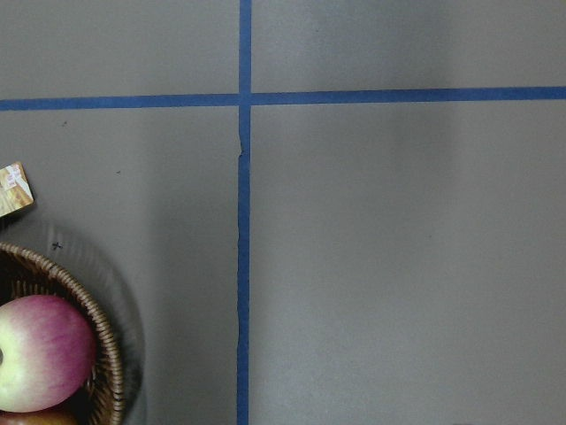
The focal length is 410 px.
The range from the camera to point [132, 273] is 13.8 in.
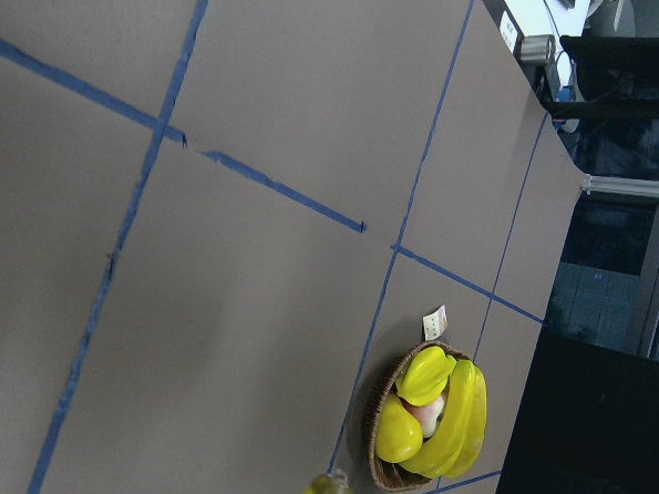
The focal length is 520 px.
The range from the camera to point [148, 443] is 17.7 in.
